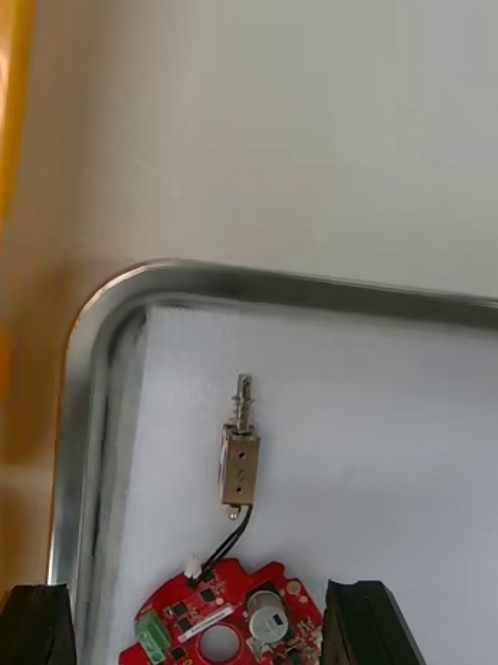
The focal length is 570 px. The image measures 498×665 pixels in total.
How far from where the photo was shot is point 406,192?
24.0 cm

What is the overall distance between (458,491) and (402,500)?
0.087 feet

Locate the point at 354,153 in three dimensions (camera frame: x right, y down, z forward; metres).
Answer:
(0.042, -0.072, 0.233)

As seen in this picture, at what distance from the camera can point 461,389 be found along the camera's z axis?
256 mm

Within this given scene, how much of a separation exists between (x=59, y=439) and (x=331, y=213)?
14.0cm

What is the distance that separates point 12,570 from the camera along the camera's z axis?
0.240 metres

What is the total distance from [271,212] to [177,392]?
3.27 inches

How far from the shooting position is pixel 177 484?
242mm

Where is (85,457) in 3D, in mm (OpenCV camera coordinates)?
(-61, 46, 206)

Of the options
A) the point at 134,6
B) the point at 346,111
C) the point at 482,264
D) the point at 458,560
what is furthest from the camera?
the point at 458,560

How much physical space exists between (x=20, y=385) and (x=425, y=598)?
0.211 meters

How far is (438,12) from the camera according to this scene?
0.751 feet

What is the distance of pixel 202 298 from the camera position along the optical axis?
20.6 centimetres

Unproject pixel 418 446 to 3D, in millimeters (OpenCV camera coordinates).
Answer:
(75, 51, 258)

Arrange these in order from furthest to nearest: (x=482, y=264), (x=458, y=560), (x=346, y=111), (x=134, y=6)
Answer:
(x=458, y=560)
(x=482, y=264)
(x=346, y=111)
(x=134, y=6)

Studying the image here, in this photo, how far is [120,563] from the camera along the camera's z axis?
244 mm

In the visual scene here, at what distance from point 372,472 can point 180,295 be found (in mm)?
122

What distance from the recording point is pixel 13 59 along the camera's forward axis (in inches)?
5.67

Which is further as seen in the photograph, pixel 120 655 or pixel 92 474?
pixel 120 655

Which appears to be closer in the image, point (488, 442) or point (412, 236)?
point (412, 236)

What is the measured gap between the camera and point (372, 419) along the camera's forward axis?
252 mm

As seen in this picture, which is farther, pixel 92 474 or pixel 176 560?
pixel 176 560

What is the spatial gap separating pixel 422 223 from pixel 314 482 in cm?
12.1
